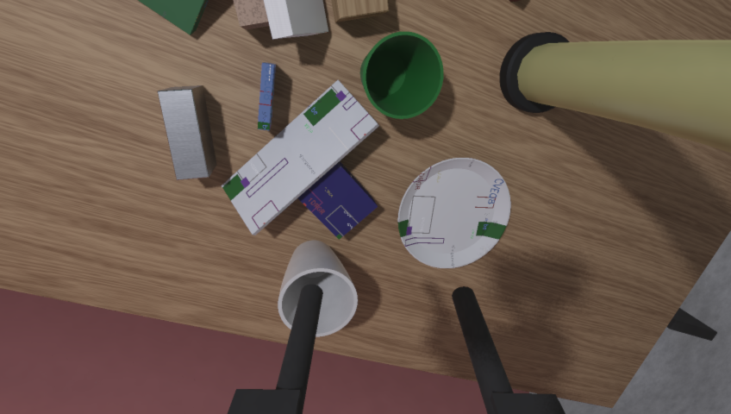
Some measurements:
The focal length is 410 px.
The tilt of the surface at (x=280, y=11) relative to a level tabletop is 30°.
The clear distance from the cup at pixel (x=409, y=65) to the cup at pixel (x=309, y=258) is 164 millimeters.
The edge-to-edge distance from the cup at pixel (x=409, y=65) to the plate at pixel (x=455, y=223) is 91 millimeters.
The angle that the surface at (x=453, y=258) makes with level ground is 35°.
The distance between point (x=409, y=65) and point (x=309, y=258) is 237 millimeters.
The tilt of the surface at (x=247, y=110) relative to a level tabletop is 0°.
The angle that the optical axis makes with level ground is 68°.
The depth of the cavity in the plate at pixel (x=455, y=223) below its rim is 11 millimeters.
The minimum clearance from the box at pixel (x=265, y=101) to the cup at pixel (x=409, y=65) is 85 millimeters.
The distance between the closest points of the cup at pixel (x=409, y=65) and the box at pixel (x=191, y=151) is 161 millimeters.
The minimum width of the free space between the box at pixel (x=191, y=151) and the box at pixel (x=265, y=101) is 54 millimeters.
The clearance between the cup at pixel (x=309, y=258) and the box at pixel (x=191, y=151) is 128 millimeters.
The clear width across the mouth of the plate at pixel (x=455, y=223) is 148 millimeters.
